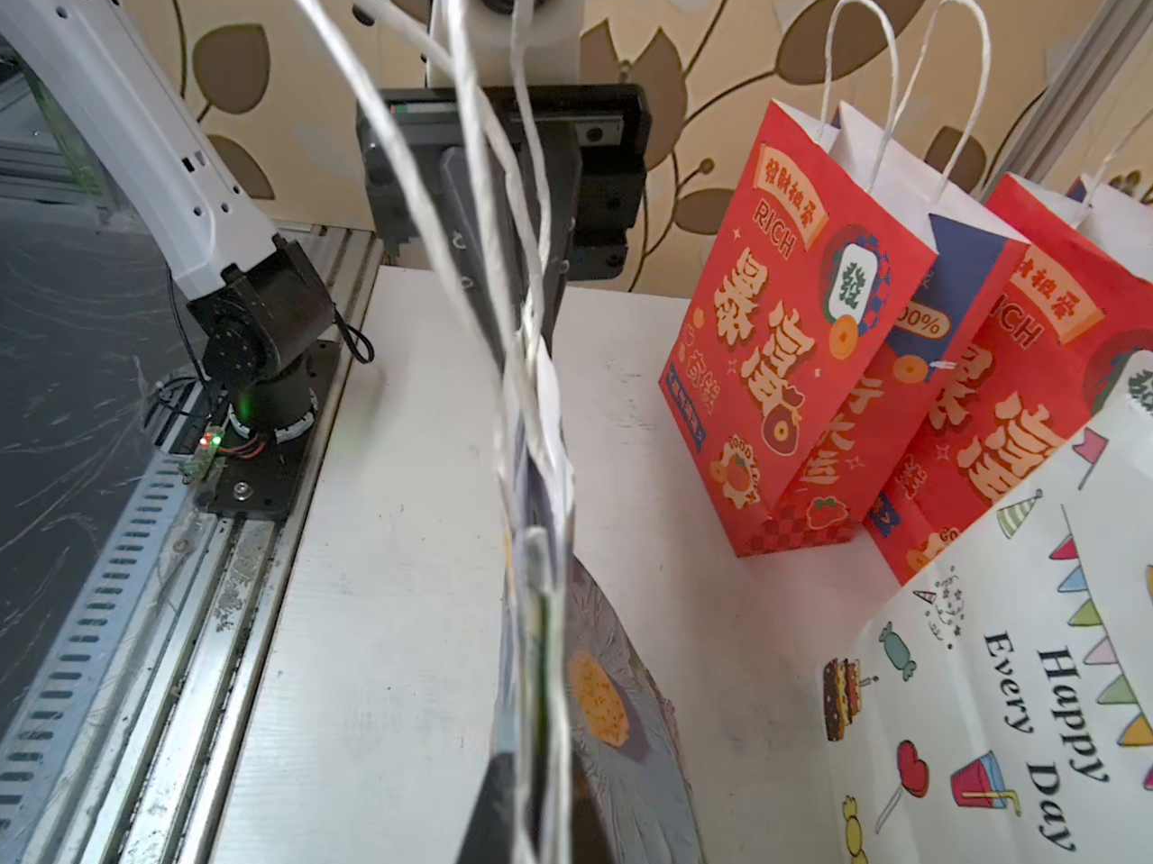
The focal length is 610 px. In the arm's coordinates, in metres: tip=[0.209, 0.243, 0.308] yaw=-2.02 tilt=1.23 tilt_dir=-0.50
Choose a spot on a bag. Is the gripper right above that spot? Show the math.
Bag: at (1105, 806)
Spot straight below the gripper: (537, 793)
Error right in the image ~ 0.220 m
Error up in the image ~ 0.035 m (measured in the arm's xy plane; from this camera angle, the point appears below the landing spot)
Image right, in the arm's axes = (cos(yaw), sin(yaw)) = (cos(-2.02), sin(-2.02)) = (-0.434, -0.901)
Image up, in the arm's axes = (-sin(yaw), cos(yaw)) = (0.901, -0.434)
Move = error right * image right + error up * image up = 0.220 * (-0.434, -0.901) + 0.035 * (0.901, -0.434) = (-0.064, -0.213) m
New position = tip + move = (0.209, 0.243) + (-0.064, -0.213) = (0.145, 0.030) m
Length of the move = sqrt((-0.064)**2 + (-0.213)**2) = 0.222 m
Lined up (within 0.02 m)? 0.222 >= 0.02, so no
